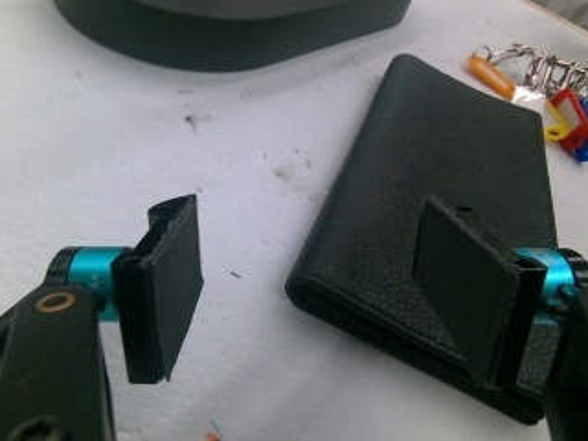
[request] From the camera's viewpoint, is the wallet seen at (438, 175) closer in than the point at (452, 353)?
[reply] no
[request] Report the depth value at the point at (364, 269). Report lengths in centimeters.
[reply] ~14.4 centimeters
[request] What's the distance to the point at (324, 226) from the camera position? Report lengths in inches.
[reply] ~6.1 inches
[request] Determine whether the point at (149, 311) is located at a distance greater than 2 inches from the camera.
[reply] yes
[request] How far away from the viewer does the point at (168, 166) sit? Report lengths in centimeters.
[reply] ~16.4 centimeters
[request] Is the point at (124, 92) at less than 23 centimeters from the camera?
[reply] yes
